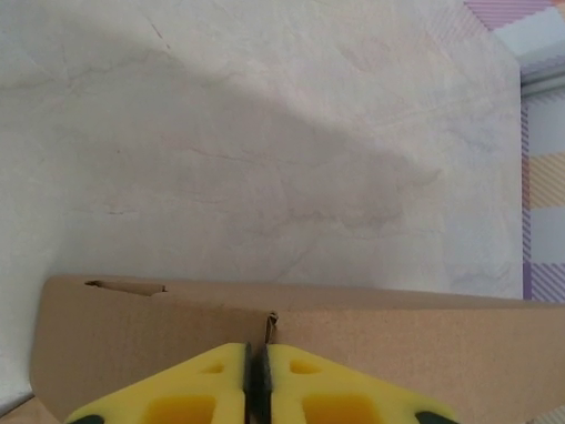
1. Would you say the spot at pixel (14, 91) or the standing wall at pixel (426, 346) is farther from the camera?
spot at pixel (14, 91)
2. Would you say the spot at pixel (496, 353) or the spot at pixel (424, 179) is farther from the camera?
spot at pixel (424, 179)
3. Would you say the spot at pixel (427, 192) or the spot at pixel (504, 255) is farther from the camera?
spot at pixel (504, 255)
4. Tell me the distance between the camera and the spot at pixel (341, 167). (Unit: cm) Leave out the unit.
37.3
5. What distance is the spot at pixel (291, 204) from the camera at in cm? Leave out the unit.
32.7
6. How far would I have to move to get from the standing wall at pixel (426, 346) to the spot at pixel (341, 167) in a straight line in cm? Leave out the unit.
24.6
